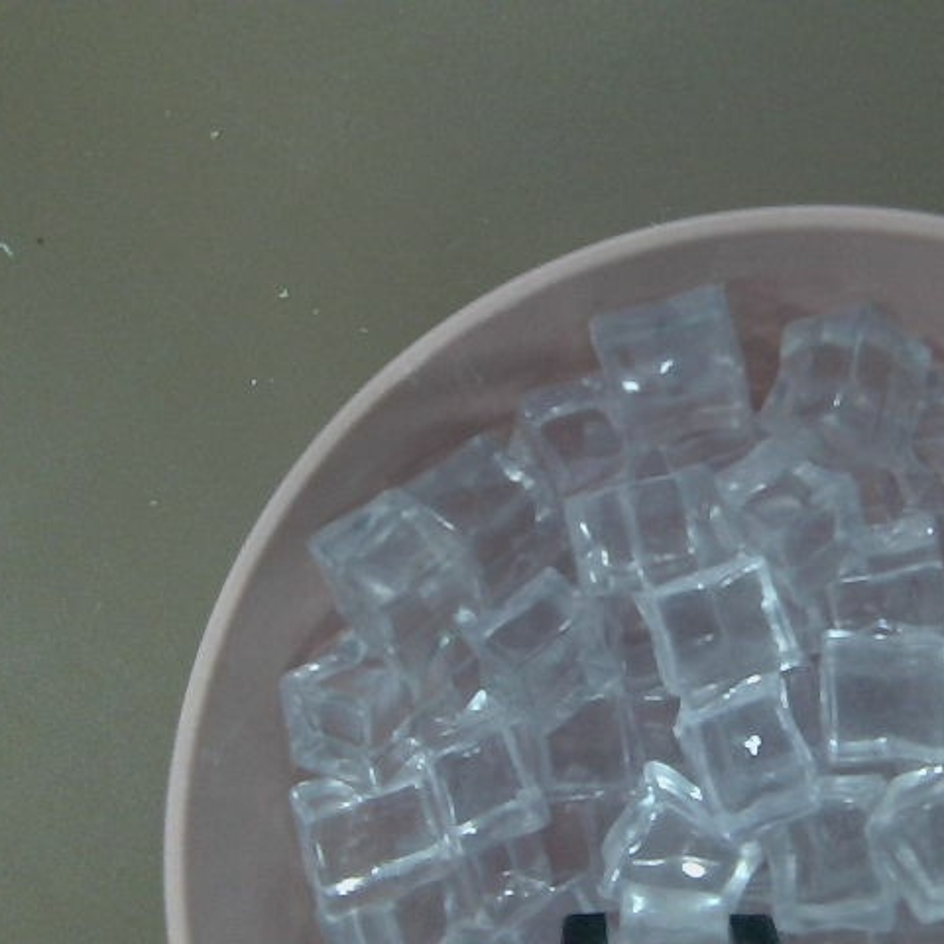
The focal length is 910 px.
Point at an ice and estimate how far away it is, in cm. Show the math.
Pixel: (718, 624)
Endpoints: (656, 649), (780, 606)
Apparent size = √((780 − 656)² + (649 − 606)²) = 131 px
Physical size ≈ 2.5 cm
Depth = focal length × physical size / apparent size = 910 × 2.5 / 131 = 17.4 cm
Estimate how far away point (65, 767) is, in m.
0.250
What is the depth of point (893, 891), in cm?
17.0
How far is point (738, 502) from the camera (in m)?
0.172
